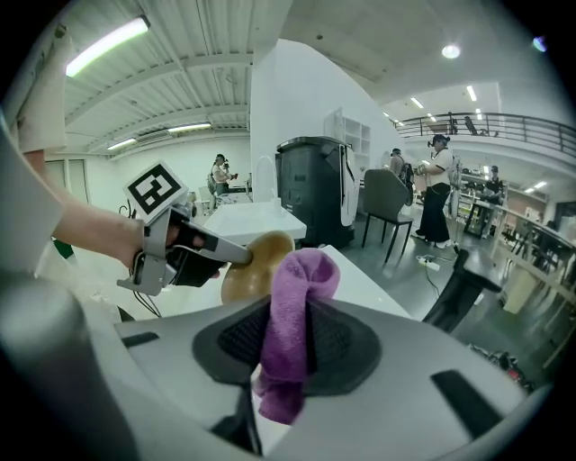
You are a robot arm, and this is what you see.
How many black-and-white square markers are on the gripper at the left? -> There is one black-and-white square marker visible on it.
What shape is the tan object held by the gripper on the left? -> It is rounded, like a bowl.
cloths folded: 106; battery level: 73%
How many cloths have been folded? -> 106 cloths
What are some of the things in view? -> Purple cloth, bowl, grippers, chair, black bin, people
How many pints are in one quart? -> There are two pints in one quart.
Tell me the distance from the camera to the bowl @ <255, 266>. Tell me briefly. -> Estimated at 19.4 cm.
